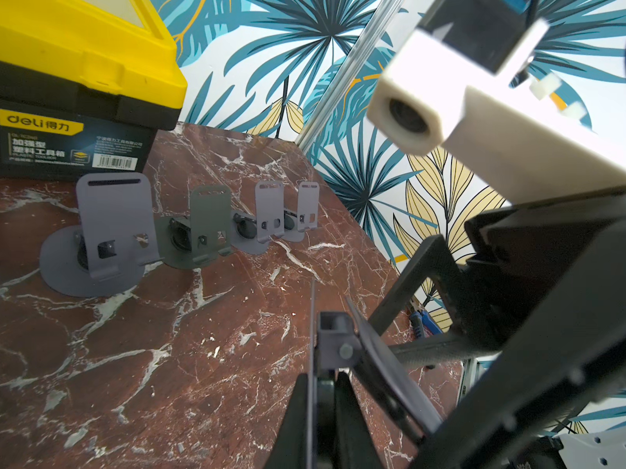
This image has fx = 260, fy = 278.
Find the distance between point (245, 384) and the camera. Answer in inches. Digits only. 11.5
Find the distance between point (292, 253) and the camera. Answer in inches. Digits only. 18.7
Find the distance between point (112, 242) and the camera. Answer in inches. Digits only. 9.7
